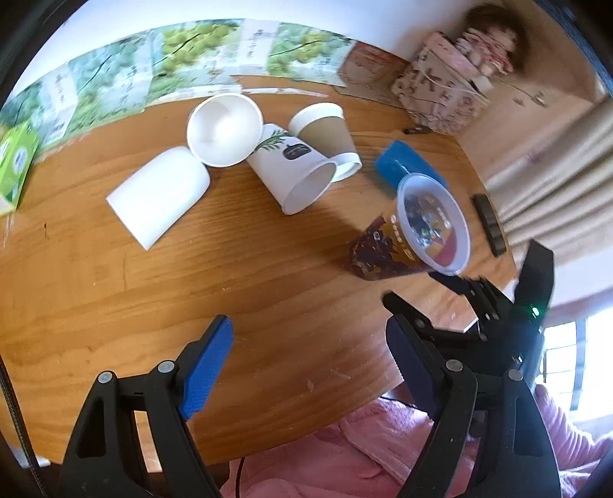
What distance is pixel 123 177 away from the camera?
19.9 cm

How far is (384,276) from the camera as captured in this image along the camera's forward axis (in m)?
0.224

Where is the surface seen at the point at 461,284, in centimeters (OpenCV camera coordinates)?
(16.5, 3.0, 21.2)

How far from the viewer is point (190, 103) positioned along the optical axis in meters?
0.257

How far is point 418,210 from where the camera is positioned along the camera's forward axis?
21.6 centimetres

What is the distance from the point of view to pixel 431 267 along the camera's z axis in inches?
6.17

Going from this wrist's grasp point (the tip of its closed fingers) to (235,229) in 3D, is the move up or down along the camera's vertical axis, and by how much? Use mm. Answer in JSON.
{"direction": "up", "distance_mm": 62}

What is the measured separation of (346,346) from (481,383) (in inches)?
7.03

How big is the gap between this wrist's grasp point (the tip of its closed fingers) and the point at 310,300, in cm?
10.4

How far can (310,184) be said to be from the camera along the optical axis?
0.797 feet

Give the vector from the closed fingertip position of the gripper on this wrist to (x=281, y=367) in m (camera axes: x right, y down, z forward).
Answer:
(-0.024, 0.070, 0.074)

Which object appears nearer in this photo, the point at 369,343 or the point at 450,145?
the point at 369,343

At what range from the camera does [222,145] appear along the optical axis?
0.635 ft

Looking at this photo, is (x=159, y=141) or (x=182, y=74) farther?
(x=182, y=74)

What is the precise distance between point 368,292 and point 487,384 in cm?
20.0

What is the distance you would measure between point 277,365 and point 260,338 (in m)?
0.031

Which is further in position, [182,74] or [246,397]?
[182,74]

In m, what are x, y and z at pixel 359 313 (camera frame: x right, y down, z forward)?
(0.057, 0.062, 0.248)

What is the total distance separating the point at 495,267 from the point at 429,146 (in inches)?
11.74

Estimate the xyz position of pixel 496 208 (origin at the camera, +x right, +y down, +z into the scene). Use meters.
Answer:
(0.510, -0.129, 0.474)

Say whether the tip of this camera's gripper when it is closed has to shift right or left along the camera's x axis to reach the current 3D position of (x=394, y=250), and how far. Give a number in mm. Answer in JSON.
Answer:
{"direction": "right", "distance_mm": 70}

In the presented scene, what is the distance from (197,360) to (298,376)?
15.5cm

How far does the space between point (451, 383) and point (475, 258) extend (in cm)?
40.7

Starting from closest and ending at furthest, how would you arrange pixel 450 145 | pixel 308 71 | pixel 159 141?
pixel 159 141 < pixel 308 71 < pixel 450 145

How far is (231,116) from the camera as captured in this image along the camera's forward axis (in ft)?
0.587

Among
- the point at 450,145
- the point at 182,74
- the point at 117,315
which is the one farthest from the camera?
the point at 450,145

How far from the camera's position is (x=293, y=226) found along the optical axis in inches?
9.90
